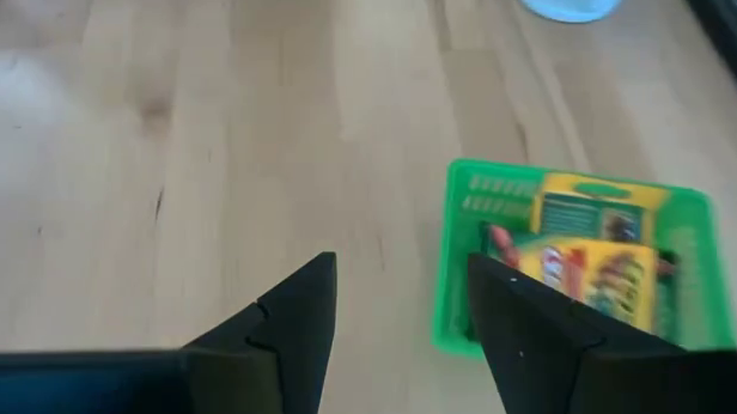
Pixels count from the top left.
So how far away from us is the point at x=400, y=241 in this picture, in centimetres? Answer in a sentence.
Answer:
The depth of the point at x=400, y=241 is 27.7 cm.
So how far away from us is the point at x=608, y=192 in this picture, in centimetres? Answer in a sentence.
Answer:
The depth of the point at x=608, y=192 is 22.9 cm.
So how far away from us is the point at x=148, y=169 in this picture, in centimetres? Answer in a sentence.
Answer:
The depth of the point at x=148, y=169 is 30.5 cm.
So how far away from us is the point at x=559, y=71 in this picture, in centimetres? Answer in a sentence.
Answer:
The depth of the point at x=559, y=71 is 33.1 cm.
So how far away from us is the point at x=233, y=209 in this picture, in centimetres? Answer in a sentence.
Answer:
The depth of the point at x=233, y=209 is 29.0 cm.
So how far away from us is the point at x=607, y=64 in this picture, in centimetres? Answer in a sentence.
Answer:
The depth of the point at x=607, y=64 is 33.2 cm.
